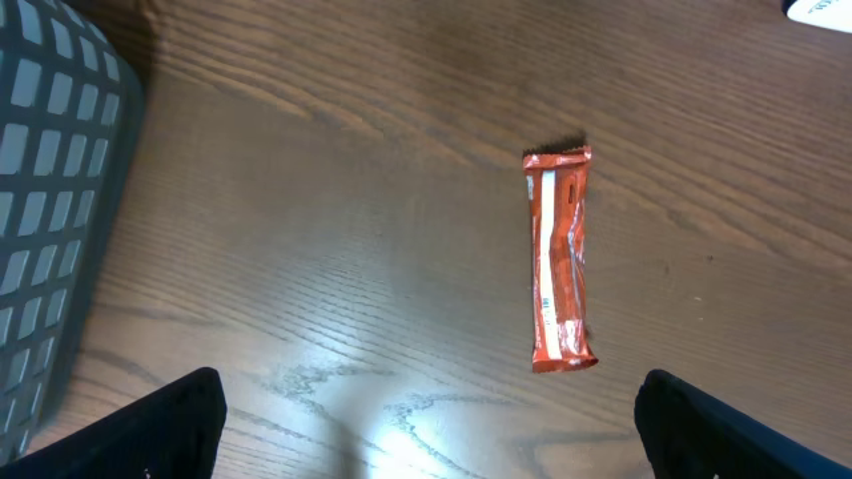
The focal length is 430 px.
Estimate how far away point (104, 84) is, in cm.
27.8
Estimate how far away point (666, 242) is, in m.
0.361
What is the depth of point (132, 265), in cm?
35.2
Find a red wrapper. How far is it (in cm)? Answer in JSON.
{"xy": [557, 172], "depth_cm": 34.2}
